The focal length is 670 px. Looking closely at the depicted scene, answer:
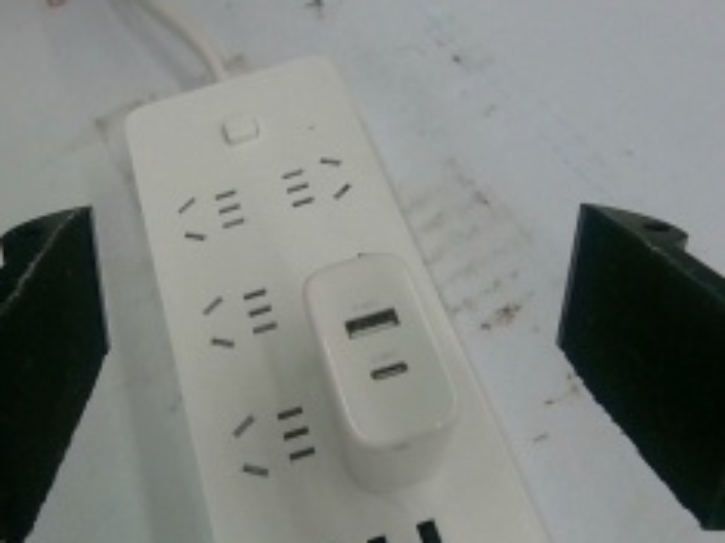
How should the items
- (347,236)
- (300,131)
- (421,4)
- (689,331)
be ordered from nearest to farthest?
(689,331) → (347,236) → (300,131) → (421,4)

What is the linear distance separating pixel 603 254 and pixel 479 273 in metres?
0.143

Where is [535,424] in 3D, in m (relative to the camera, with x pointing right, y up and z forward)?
(0.055, -0.050, 0.225)

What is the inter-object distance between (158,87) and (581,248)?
23.4 cm

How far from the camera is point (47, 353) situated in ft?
0.294

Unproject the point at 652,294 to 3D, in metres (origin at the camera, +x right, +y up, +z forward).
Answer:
(0.040, -0.003, 0.098)

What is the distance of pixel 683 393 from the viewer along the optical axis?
0.093m

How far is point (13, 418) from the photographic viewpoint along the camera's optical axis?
0.259 feet

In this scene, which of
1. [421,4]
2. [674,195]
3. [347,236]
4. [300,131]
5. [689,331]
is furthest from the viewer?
[421,4]

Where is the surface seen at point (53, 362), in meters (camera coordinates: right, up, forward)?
(-0.044, -0.013, 0.091)

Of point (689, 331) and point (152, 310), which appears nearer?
point (689, 331)

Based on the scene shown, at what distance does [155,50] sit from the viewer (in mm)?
307

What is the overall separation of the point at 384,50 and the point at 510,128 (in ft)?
0.223

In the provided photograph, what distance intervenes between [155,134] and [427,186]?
10.7 centimetres

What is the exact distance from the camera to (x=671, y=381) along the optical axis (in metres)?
0.096

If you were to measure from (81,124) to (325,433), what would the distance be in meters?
0.186

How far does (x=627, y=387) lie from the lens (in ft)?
0.341

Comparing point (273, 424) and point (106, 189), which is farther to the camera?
point (106, 189)

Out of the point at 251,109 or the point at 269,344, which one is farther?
the point at 251,109

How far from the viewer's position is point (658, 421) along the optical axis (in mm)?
98

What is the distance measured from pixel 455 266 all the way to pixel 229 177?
0.289 ft

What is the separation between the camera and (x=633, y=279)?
0.334ft

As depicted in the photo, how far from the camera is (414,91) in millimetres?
292
